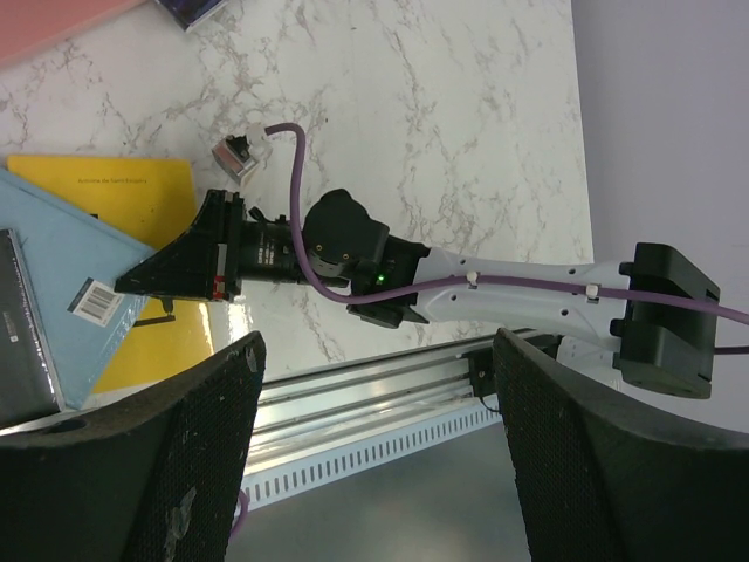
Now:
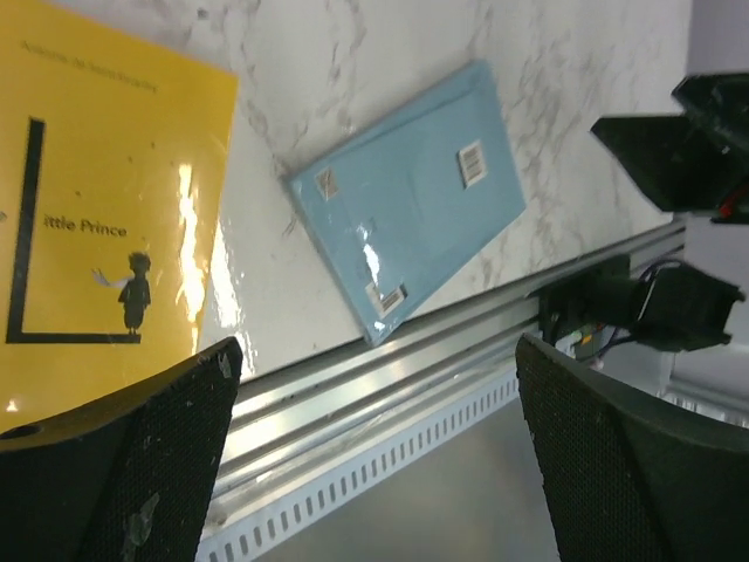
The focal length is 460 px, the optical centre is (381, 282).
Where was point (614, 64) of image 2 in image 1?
[519, 197]
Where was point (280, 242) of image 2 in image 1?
[269, 297]
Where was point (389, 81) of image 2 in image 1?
hidden
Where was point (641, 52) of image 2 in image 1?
[543, 189]
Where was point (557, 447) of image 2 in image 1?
on the gripper
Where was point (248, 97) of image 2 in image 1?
hidden
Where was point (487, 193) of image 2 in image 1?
hidden
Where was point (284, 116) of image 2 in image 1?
hidden
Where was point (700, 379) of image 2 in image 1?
hidden
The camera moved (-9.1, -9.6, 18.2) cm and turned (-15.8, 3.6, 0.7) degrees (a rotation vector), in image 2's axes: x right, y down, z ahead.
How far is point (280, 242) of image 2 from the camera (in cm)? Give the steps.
Same point in image 1: (269, 297)
Lens distortion: small
Without the rotation = (269, 297) rotated by (15.8, -3.6, -0.7) degrees = (233, 169)
Parallax in y = 169 - 242 = -73 px
Pixels from centre = 169 - 282 = -113 px
Depth = (focal length * move down - pixels from centre * move ahead) / parallax = (460 * (-9.6) - (-113) * 18.2) / (-73) = (-4416 - (-2056.6)) / (-73) = -2359.4 / (-73) = 32.3 cm
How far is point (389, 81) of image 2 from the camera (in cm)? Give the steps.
Same point in image 1: hidden, so can't triangulate
Estimated depth: about 34.7 cm
